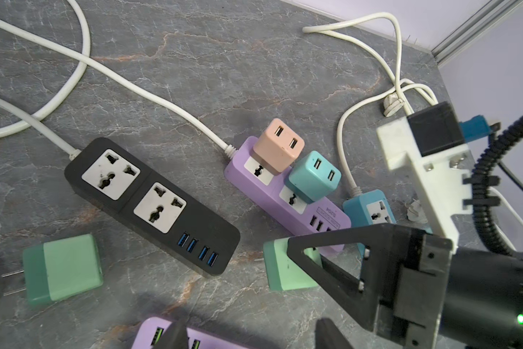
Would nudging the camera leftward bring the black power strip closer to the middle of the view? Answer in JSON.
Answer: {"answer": "yes"}
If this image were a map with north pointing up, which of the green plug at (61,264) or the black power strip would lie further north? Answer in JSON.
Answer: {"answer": "the black power strip"}
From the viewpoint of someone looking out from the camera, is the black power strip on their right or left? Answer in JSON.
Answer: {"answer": "left"}
